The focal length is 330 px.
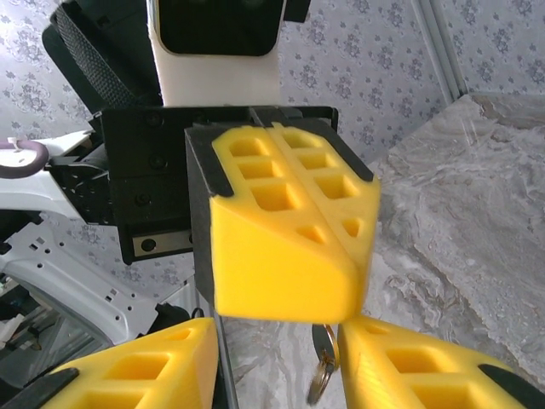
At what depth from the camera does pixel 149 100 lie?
177 mm

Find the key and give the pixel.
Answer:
(322, 345)

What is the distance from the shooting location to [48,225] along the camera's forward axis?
1.293 feet

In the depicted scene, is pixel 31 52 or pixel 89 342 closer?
pixel 31 52

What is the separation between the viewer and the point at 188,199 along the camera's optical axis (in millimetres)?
135

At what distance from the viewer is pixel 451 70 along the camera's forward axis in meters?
0.768

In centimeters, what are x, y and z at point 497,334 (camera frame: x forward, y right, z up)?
(34.5, 23.5, -13.6)

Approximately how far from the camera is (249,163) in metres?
0.093

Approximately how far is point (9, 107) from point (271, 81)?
0.680 m

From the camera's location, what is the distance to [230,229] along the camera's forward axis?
0.077m

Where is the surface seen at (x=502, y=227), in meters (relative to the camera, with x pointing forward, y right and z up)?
(0.438, 0.305, -0.029)

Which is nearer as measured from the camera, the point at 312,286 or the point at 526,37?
the point at 312,286

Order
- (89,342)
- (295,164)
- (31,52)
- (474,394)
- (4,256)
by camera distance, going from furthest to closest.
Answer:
(89,342), (31,52), (4,256), (295,164), (474,394)

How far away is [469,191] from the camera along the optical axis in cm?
51.8

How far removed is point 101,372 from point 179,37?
10.3cm

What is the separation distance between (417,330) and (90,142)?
0.397 metres

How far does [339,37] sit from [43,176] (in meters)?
0.643

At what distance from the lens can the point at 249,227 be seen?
0.248ft
